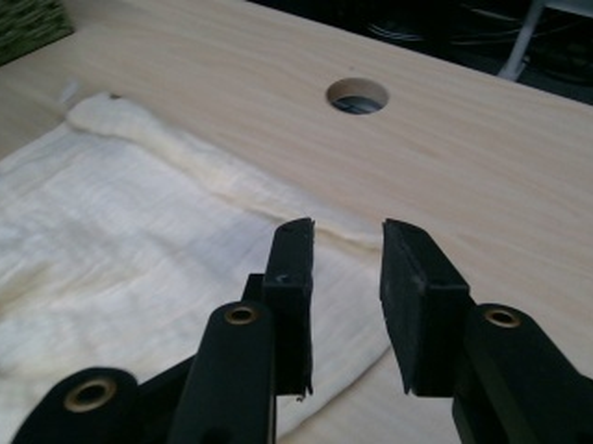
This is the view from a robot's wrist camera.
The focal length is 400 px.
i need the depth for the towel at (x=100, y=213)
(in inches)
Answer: 9.9
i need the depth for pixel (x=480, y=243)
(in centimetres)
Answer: 22.6
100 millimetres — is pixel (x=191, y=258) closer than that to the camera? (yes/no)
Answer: No
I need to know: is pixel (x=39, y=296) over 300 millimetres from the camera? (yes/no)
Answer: No
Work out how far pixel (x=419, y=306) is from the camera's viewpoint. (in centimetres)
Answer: 7.1
